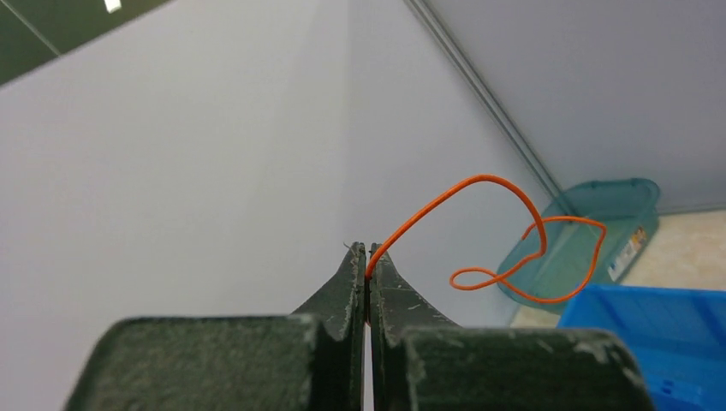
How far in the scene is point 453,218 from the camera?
2.774ft

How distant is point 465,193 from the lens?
871mm

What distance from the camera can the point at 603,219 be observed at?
894mm

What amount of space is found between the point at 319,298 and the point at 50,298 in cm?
61.7

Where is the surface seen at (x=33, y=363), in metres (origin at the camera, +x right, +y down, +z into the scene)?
(-0.453, 0.213, 0.495)

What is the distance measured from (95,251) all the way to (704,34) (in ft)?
3.318

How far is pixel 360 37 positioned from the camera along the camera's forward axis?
80.2cm

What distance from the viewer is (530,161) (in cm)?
96.8

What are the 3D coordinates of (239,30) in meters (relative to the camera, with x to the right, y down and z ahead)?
(-0.241, -0.326, 0.683)

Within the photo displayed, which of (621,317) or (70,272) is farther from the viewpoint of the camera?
(621,317)

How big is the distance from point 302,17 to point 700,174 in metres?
0.863

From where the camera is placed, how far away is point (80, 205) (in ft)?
1.776

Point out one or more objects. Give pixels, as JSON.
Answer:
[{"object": "cable", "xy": [479, 179]}]

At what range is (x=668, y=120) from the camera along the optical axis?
71.0 cm

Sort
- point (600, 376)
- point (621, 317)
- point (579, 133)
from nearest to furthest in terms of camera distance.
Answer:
point (600, 376)
point (621, 317)
point (579, 133)

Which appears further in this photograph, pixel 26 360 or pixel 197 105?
pixel 197 105

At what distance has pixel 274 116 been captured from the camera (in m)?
0.694

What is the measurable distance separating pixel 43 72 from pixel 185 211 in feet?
0.908
